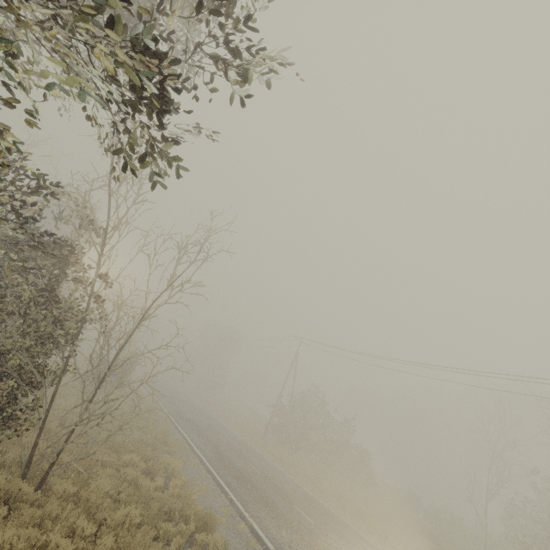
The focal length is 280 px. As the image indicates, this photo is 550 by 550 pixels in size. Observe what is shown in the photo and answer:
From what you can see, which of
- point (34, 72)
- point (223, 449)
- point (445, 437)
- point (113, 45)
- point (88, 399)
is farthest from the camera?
point (445, 437)

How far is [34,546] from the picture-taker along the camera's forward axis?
574cm

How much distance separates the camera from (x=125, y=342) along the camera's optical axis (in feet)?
29.3

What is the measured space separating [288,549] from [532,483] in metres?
20.8

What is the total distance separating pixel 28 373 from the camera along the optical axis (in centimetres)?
752

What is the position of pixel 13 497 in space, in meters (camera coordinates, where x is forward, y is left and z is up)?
(6.85, 6.52, -5.53)

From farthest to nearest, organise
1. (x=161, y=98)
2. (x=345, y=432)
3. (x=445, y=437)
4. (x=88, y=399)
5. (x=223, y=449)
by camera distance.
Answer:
(x=445, y=437) > (x=345, y=432) > (x=223, y=449) > (x=88, y=399) > (x=161, y=98)

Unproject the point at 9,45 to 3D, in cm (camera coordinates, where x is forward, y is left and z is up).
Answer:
(225, 218, 188)

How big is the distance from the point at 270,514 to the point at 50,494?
8236mm

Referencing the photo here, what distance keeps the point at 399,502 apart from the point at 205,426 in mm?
20112

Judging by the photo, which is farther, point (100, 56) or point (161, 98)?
point (161, 98)

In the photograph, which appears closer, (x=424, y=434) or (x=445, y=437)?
(x=445, y=437)

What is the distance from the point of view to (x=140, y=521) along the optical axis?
779cm

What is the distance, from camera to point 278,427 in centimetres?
3150

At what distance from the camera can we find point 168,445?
15.2 metres

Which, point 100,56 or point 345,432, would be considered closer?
point 100,56

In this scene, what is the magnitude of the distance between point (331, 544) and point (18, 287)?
1428 cm

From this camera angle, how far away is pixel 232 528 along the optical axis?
9.64 m

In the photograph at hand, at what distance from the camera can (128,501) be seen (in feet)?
26.3
